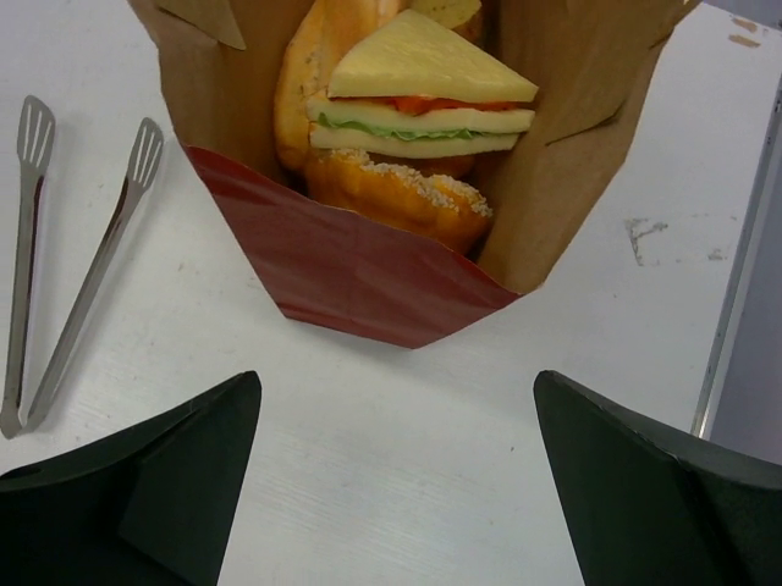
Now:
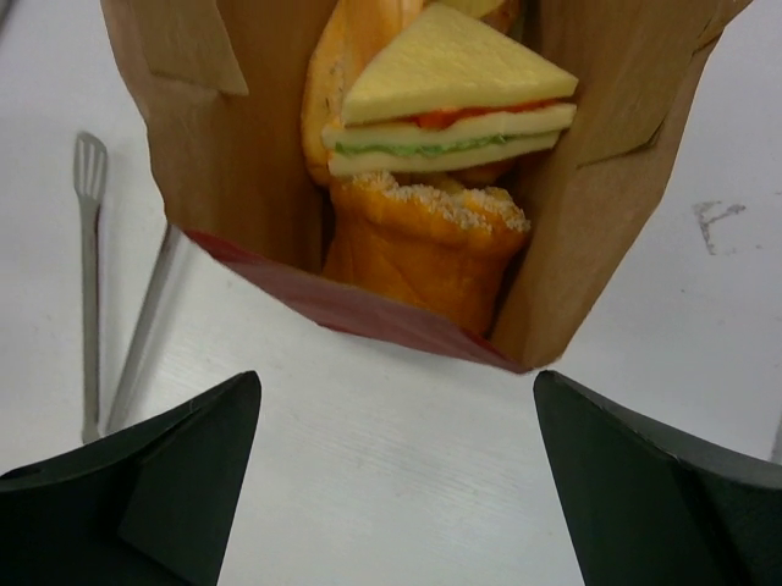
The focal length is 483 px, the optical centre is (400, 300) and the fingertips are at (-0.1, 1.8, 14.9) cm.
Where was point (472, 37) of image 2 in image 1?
[444, 40]
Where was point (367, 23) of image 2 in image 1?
[345, 20]
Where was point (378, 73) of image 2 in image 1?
[363, 55]
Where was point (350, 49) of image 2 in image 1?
[327, 41]
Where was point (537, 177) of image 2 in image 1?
[494, 179]
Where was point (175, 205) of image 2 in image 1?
[180, 129]
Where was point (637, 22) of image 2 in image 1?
[593, 34]
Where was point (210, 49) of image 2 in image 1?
[210, 1]
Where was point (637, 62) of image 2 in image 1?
[595, 62]
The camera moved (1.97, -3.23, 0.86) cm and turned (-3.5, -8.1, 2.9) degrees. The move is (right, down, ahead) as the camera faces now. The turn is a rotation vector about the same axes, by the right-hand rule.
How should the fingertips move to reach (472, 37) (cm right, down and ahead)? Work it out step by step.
Match in image 1: (444, 40)
Lens distortion: small
Without the rotation = (444, 40) rotated by (3.5, 8.1, -2.9) degrees = (502, -10)
Disparity in y = -10 − 37 = -47 px
Pixels from centre = -10 − 300 = -310 px
Depth = (focal length × move down − pixels from centre × move ahead) ÷ disparity = (483 × (-3.23) − (-310) × 0.86) ÷ (-47) = (-1560.09 − (-266.6)) ÷ (-47) = -1293.49 ÷ (-47) = 27.5 cm
Right of the camera ≈ 4.1 cm
Down from the camera ≈ -15.3 cm
From the fingertips = (right, down, depth) − fingertips = (4.1, -15.3, 27.5) − (-0.1, 1.8, 14.9) = (4.2, -17.1, 12.6) cm
If I closed now, would that point be between the fingertips? no
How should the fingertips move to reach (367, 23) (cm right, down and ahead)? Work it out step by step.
Match in image 1: (345, 20)
Lens distortion: small
Without the rotation = (345, 20) rotated by (3.5, 8.1, -2.9) degrees = (397, -17)
Disparity in y = -17 − 23 = -40 px
Pixels from centre = -17 − 300 = -317 px
Depth = (focal length × move down − pixels from centre × move ahead) ÷ disparity = (483 × (-3.23) − (-317) × 0.86) ÷ (-40) = (-1560.09 − (-272.62)) ÷ (-40) = -1287.47 ÷ (-40) = 32.2 cm
Right of the camera ≈ -2.3 cm
Down from the camera ≈ -18.7 cm
From the fingertips = (right, down, depth) − fingertips = (-2.3, -18.7, 32.2) − (-0.1, 1.8, 14.9) = (-2.2, -20.5, 17.3) cm
If I closed now, would that point be between the fingertips? no
